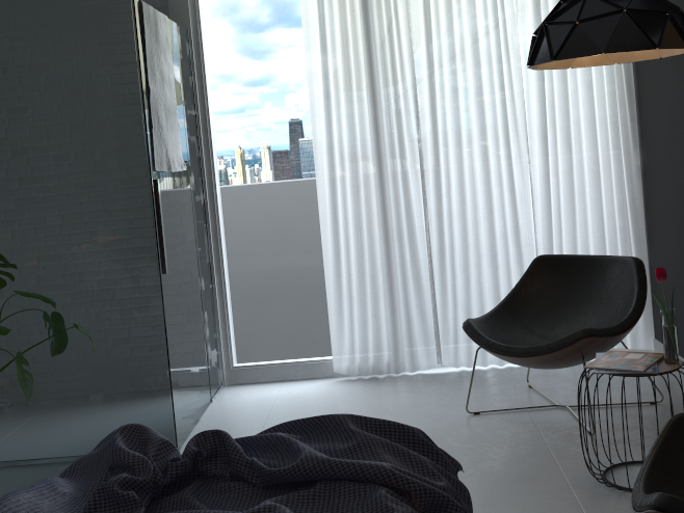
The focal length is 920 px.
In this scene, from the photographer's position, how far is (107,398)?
4.30 metres

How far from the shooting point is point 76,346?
4278 millimetres

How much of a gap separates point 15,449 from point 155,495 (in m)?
2.33

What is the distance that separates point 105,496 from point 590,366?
1.94 m

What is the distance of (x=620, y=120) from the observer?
5.17 metres

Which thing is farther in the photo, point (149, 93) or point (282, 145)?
point (282, 145)

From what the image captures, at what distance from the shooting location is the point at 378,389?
16.7ft

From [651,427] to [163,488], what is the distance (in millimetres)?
2525

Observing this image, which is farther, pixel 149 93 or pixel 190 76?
pixel 190 76

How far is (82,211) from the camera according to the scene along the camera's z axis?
4.20 m

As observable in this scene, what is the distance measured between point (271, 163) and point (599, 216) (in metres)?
1.91

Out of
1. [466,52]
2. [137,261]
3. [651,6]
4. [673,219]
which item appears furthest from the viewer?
[466,52]

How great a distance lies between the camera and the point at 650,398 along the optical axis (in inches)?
177

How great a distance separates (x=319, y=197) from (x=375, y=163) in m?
0.38

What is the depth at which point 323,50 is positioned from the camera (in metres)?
5.11

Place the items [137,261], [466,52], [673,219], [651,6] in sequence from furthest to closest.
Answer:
[466,52] > [673,219] > [137,261] > [651,6]

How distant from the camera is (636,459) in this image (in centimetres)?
370

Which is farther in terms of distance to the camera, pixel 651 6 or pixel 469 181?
pixel 469 181

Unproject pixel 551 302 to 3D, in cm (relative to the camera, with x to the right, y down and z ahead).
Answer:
(107, 23, 470)

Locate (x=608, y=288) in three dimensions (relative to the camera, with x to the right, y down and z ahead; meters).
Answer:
(1.31, 0.15, 4.55)

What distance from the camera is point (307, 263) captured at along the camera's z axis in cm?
545

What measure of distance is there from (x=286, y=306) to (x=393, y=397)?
0.94 m

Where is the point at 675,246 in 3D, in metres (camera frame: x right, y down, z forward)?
(1.71, -0.05, 4.72)
